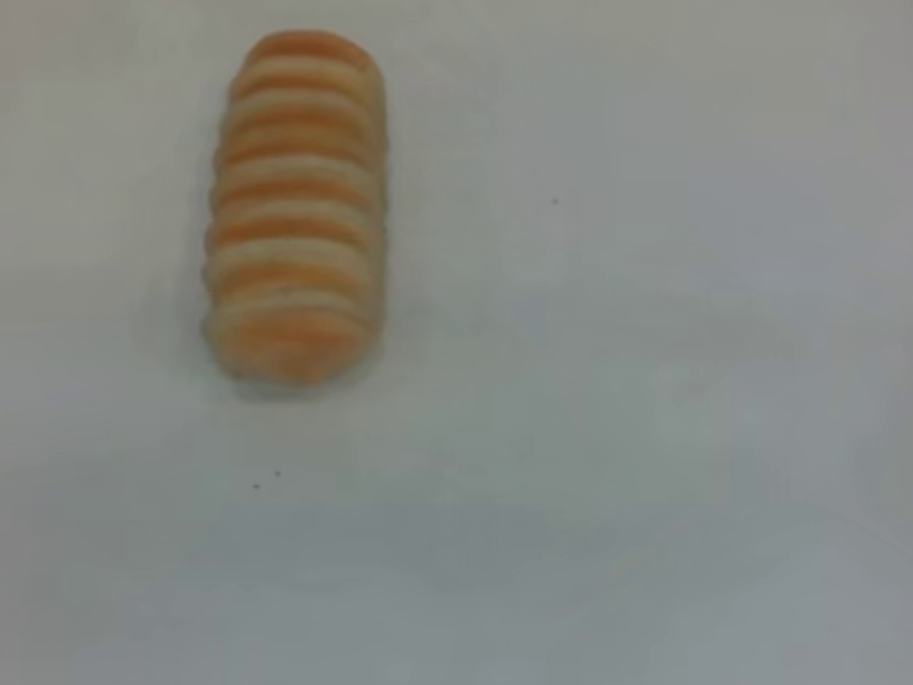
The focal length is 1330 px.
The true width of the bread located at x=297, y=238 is 2.4 inches.
